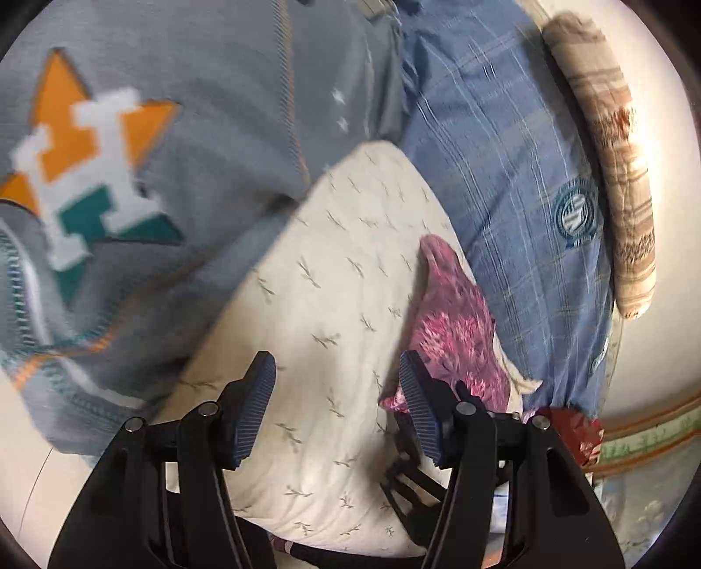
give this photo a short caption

a black gripper hovers over a mix of patterned fabrics and a floral cloth.

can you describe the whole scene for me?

a black two-fingered gripper is reaching over a cream surface printed with little sprigs, with a purple-pink floral cloth lying on it. to the left is grey-blue fabric with an orange and green star and a white letter h, and to the right is blue fabric with pale lines and a round badge. a beige striped roll sits along the upper right edge.

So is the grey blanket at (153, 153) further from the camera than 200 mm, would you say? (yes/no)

No

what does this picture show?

it shows a robot-style gripper above cream, blue and grey-blue fabrics, with a purple-pink floral cloth and a beige striped roll nearby.

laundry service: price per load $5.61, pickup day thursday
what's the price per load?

it's $5.61 per load.

